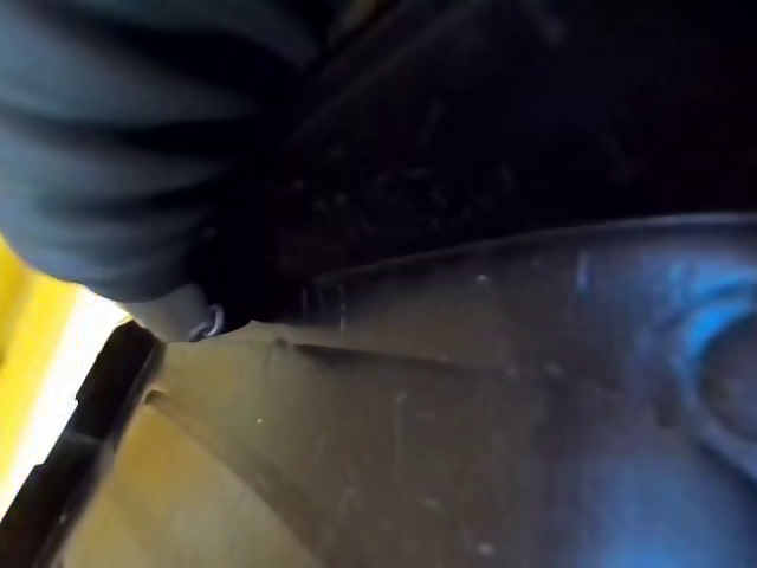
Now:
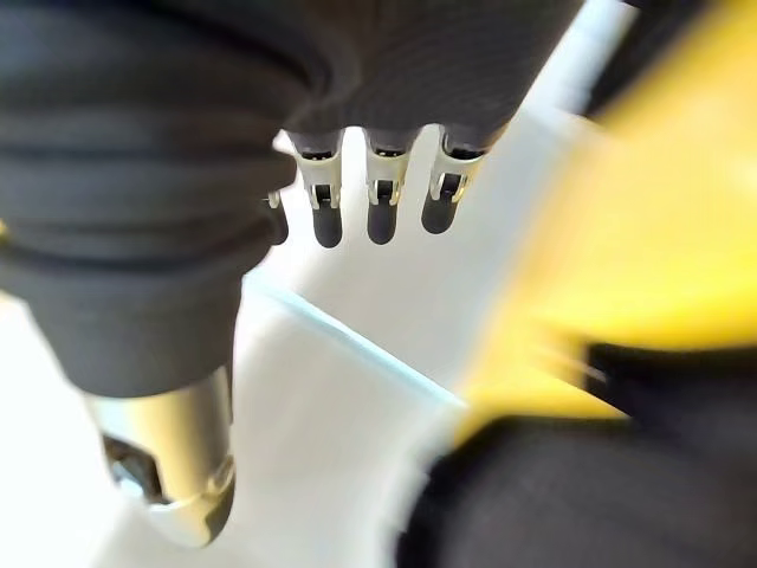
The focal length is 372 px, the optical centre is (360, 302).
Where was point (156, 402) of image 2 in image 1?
moved
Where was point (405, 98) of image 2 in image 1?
moved
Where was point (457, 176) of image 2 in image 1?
moved
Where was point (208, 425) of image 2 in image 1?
on the gripper
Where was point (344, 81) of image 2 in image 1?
moved
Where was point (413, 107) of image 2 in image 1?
moved
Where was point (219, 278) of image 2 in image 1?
on the gripper
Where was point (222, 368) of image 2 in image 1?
on the gripper
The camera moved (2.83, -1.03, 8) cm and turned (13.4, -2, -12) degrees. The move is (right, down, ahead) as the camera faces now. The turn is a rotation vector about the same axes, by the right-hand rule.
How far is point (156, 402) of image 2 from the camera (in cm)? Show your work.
Match in image 1: it moved, so can't triangulate
Depth ≈ 7.4 cm
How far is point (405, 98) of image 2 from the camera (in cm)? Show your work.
Match in image 1: it moved, so can't triangulate
Depth ≈ 8.0 cm
